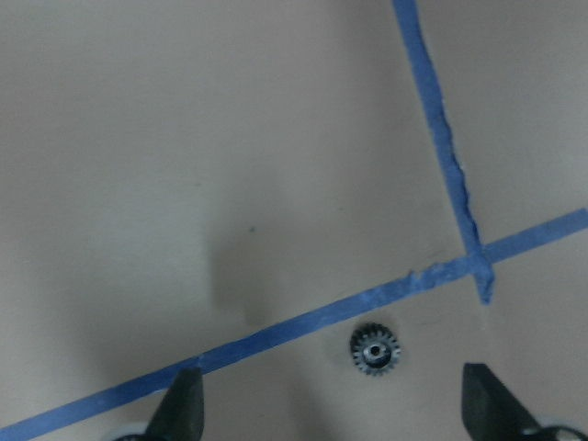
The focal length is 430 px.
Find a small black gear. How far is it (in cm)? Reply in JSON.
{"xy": [374, 344], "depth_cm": 20.0}
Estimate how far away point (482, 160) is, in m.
0.193
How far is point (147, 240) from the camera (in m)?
0.192
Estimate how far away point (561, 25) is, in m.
0.187
